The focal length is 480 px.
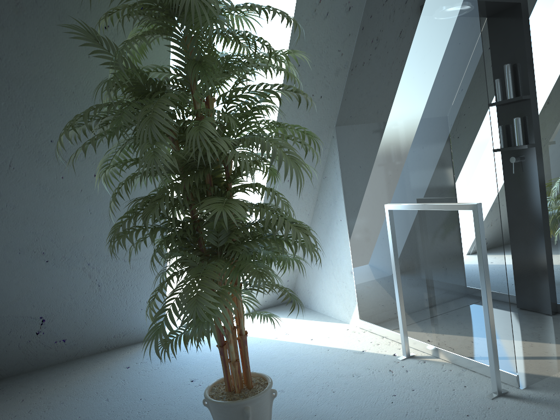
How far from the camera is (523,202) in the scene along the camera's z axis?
3.09 meters

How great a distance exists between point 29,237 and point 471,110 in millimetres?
2388

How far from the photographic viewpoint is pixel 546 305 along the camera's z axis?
10.0ft

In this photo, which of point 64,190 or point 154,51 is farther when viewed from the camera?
point 64,190

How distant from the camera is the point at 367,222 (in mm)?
3024

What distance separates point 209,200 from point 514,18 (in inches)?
95.7

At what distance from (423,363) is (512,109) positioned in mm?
1685

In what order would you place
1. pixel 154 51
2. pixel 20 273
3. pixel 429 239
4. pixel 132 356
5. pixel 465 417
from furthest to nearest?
pixel 132 356 → pixel 20 273 → pixel 429 239 → pixel 154 51 → pixel 465 417

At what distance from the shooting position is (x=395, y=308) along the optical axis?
2.91 metres

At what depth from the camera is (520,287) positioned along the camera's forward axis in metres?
3.21

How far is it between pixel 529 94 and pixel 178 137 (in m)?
2.21

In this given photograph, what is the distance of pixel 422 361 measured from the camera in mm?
2618

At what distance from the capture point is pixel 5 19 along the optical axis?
2.03 m

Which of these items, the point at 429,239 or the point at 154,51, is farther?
the point at 429,239

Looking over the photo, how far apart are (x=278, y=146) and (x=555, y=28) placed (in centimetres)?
207

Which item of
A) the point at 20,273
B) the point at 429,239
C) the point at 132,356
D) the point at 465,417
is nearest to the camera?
the point at 465,417

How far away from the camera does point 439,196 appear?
2444 millimetres

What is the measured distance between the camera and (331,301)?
358 cm

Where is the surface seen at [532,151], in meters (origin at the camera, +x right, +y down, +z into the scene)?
(1.55, -0.36, 2.98)

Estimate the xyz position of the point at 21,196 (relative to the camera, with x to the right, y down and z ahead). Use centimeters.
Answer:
(-135, -7, 253)

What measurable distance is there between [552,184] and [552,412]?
1515mm

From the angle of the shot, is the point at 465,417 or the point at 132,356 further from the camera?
the point at 132,356

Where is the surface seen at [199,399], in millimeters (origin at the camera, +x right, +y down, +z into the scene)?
(-417, 986, 2524)
